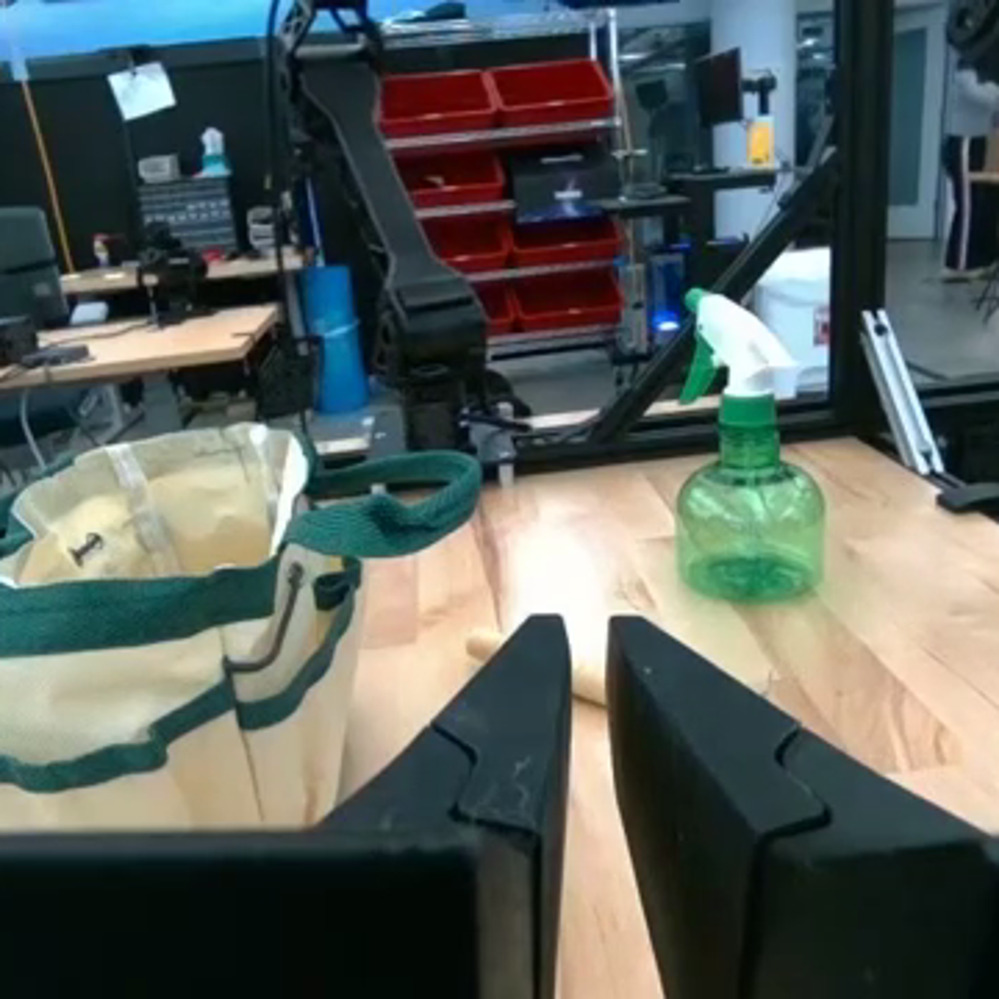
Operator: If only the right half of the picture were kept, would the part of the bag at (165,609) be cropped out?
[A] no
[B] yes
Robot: [B] yes
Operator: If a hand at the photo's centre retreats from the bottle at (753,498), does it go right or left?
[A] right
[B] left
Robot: [B] left
